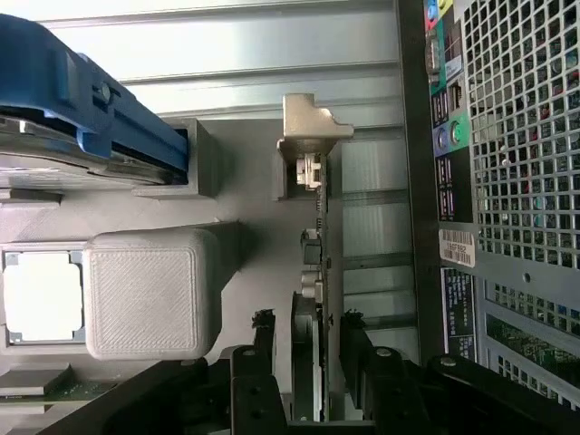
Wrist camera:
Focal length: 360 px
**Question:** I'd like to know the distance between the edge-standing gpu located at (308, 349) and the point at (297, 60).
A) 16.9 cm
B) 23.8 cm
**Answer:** A) 16.9 cm

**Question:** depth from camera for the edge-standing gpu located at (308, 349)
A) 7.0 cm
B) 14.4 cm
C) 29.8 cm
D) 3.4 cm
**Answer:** B) 14.4 cm

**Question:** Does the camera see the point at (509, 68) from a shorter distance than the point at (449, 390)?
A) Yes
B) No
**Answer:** B) No

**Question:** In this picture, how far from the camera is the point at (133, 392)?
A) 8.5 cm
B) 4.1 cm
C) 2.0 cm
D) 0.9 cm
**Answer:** A) 8.5 cm

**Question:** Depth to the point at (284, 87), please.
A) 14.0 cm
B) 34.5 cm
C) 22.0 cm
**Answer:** C) 22.0 cm

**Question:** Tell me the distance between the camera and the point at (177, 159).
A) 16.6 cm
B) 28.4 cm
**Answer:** A) 16.6 cm

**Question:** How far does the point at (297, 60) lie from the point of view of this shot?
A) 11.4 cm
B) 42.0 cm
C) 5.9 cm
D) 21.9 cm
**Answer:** D) 21.9 cm

